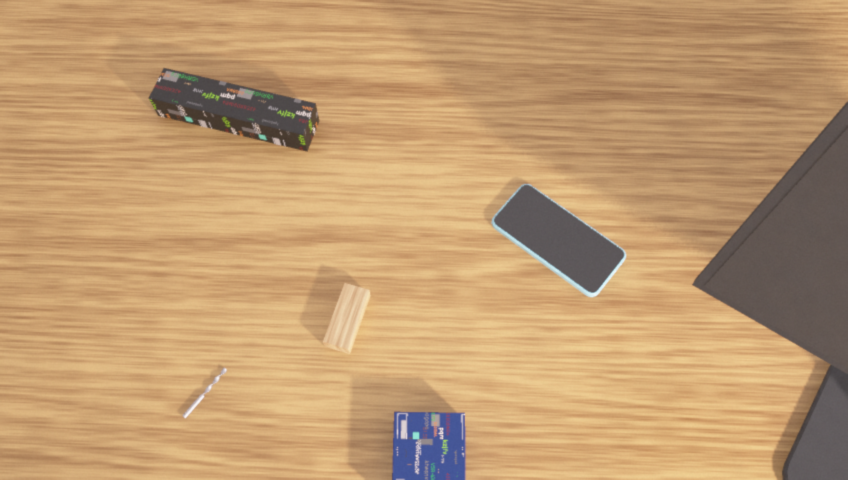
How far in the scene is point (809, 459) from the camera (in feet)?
2.521

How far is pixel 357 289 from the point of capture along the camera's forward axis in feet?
2.734

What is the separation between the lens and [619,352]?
0.824m

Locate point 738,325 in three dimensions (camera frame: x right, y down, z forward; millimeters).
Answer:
(338, 92, 837)

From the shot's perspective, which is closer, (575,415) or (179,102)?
(575,415)

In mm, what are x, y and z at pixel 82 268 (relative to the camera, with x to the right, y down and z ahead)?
(-379, 32, 863)

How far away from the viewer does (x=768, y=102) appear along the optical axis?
95.7 centimetres

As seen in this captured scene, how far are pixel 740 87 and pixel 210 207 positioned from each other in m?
0.661

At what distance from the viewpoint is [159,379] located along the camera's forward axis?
81.1 centimetres

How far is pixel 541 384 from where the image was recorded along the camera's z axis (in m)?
0.809

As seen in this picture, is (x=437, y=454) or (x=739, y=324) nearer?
(x=437, y=454)

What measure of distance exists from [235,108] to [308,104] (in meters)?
0.085

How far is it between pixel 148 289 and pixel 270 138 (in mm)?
222

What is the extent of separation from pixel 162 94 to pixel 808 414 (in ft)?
2.590

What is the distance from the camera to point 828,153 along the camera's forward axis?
0.493 metres

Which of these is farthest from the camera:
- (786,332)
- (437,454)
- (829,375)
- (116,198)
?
(116,198)

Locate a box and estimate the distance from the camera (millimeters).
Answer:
(235, 109), 904 millimeters

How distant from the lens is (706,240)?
0.878m
